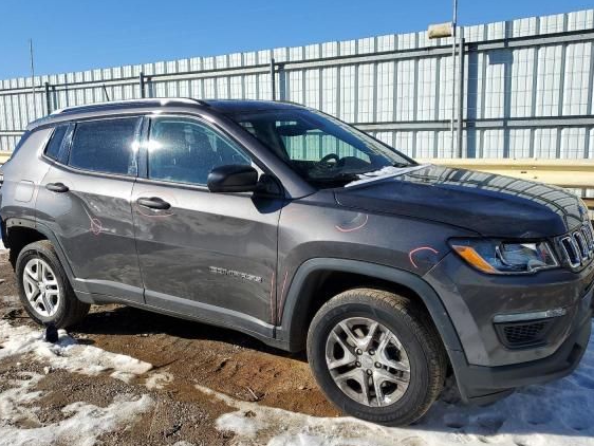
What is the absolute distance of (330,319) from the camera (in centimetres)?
291

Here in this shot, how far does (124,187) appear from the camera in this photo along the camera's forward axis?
12.2 feet

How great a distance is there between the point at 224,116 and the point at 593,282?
2.40 metres

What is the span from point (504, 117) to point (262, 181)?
704 centimetres

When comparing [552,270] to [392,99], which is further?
[392,99]

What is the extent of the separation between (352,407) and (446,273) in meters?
0.97

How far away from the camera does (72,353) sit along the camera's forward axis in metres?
4.01

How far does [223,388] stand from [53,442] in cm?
100

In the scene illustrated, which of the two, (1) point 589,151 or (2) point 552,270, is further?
(1) point 589,151

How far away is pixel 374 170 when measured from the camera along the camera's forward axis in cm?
354

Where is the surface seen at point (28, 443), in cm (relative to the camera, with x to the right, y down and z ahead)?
(-142, 116, 286)

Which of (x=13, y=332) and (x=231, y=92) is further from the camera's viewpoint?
(x=231, y=92)

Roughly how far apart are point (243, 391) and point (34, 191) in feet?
7.84

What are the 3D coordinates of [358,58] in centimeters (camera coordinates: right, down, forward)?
(118, -314, 1007)

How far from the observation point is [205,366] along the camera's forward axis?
375 centimetres

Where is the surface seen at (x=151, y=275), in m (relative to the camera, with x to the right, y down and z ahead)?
(-0.98, 0.35, 3.62)

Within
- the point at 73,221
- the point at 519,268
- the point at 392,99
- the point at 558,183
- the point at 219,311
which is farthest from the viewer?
the point at 392,99

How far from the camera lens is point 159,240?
350 cm

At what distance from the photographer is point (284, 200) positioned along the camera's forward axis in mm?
3032

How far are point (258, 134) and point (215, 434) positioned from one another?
1781mm

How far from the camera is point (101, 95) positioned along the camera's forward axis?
46.8 ft

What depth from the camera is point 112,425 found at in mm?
3004

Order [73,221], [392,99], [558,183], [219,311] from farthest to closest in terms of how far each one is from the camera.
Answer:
[392,99]
[558,183]
[73,221]
[219,311]
